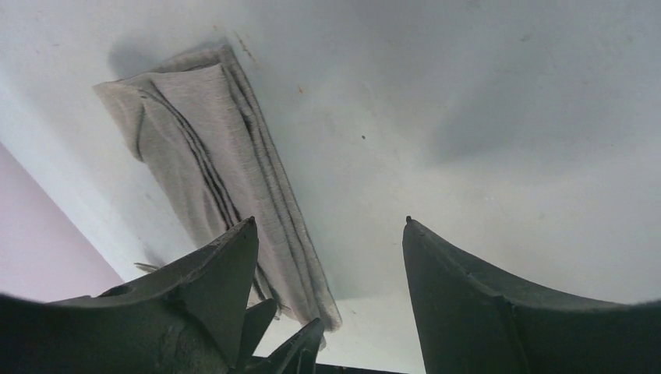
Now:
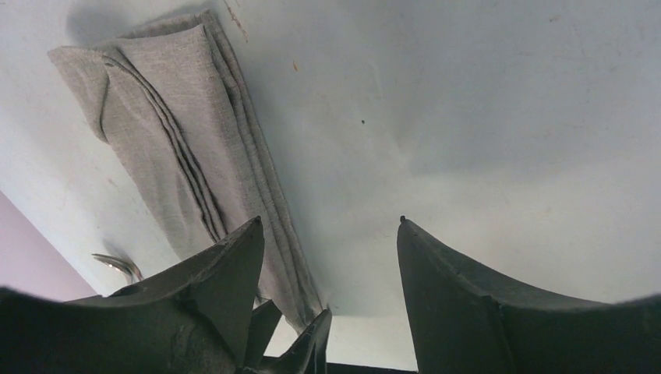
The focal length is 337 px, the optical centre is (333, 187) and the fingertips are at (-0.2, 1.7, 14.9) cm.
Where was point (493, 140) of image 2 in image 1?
[483, 151]
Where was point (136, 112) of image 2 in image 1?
[167, 136]
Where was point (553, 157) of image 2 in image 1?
[541, 166]
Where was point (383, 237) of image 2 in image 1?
[390, 244]
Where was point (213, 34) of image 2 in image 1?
[230, 68]
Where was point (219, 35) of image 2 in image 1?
[234, 66]
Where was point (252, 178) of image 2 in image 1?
[268, 196]
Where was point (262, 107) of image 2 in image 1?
[275, 126]
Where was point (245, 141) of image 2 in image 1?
[261, 163]
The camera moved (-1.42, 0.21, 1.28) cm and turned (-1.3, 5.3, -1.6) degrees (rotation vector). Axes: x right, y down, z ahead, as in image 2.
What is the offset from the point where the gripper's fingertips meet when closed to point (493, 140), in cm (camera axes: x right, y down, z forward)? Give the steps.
Same point in image 1: (483, 151)
Lens distortion: small
With the camera's turn undone = (483, 151) rotated by (1.3, -5.3, 1.6) degrees = (448, 148)
Disparity in x = 448 − 493 = -45 px
Pixels from centre = 448 − 333 = 115 px
Depth = (focal length × move right − pixels from centre × move ahead) / disparity = (337 × (-1.42) − 115 × 1.28) / (-45) = (-478.54 − 147.2) / (-45) = -625.74 / (-45) = 13.9 cm
Right of the camera = (x − centre x) × depth / focal length = (493 − 333) × 13.9 / 337 = 6.6 cm
Down from the camera = (y − centre y) × depth / focal length = (140 − 187) × 13.9 / 337 = -1.9 cm
From the fingertips = (right, down, depth) − fingertips = (6.6, -1.9, 13.9) − (-0.2, 1.7, 14.9) = (6.8, -3.6, -1.0) cm
Between the fingers? no
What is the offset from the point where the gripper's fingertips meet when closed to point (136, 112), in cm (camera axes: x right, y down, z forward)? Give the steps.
Same point in image 1: (167, 136)
Lens distortion: small
With the camera's turn undone = (167, 136) rotated by (1.3, -5.3, 1.6) degrees = (127, 120)
Disparity in x = 127 − 136 = -9 px, too small to triangulate
Depth by eye ≈ 24.7 cm
Right of the camera ≈ -14.6 cm
Down from the camera ≈ -5.5 cm
From the fingertips = (right, down, depth) − fingertips = (-14.6, -5.5, 24.7) − (-0.2, 1.7, 14.9) = (-14.4, -7.2, 9.8) cm
Between the fingers? no
